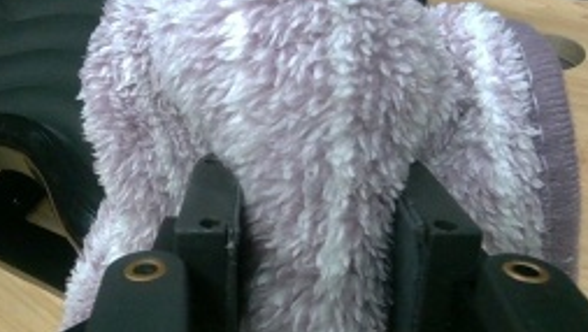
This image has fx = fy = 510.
- farther item, the fluffy lilac-and-white towel at (321, 110) vs the point at (42, 265): point at (42, 265)
- farther item, the point at (12, 94) vs the point at (528, 172): point at (12, 94)
- farther item, the point at (68, 49) vs the point at (59, 305): point at (59, 305)
